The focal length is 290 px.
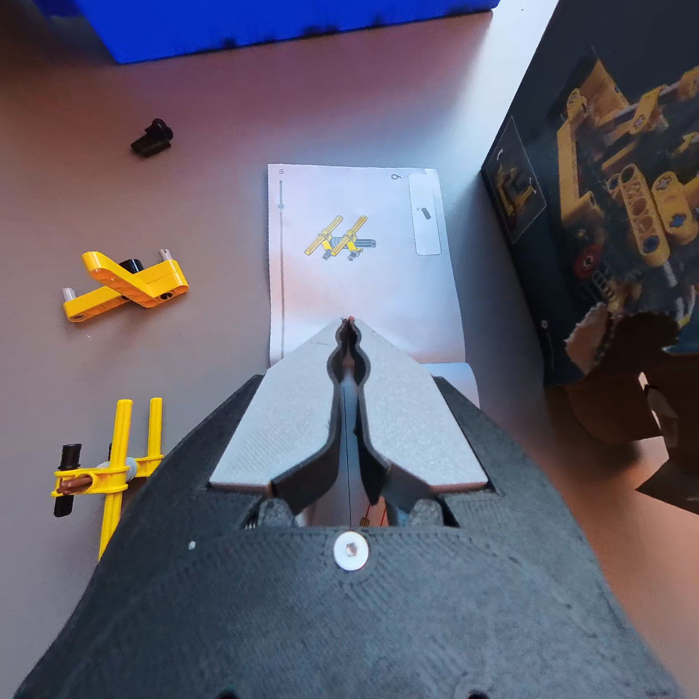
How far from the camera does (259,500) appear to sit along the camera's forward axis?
6.2 centimetres

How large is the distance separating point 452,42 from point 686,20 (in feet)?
0.620

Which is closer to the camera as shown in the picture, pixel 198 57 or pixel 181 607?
pixel 181 607

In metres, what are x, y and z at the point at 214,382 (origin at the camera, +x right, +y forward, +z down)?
(-0.066, 0.144, 0.016)

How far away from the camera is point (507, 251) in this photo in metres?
0.172

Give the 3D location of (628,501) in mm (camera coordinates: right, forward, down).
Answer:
(137, 144, 74)

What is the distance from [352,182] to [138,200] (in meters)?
0.121

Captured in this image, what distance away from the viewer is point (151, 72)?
183mm

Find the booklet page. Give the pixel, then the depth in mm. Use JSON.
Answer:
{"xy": [355, 245], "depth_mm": 166}

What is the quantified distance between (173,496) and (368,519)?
96 mm

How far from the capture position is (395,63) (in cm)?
20.0

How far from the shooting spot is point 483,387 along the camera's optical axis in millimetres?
152

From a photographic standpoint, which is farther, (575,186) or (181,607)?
(575,186)

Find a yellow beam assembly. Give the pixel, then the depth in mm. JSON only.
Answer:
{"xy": [125, 283], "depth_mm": 126}

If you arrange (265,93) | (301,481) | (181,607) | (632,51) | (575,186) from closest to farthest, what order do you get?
(181,607) → (301,481) → (632,51) → (575,186) → (265,93)

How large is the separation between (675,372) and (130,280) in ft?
0.793

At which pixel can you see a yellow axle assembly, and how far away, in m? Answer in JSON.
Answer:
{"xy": [113, 465], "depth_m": 0.105}

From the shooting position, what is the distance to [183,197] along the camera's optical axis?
165 mm

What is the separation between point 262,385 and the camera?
0.091 m

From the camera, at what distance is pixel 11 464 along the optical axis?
5.08 inches
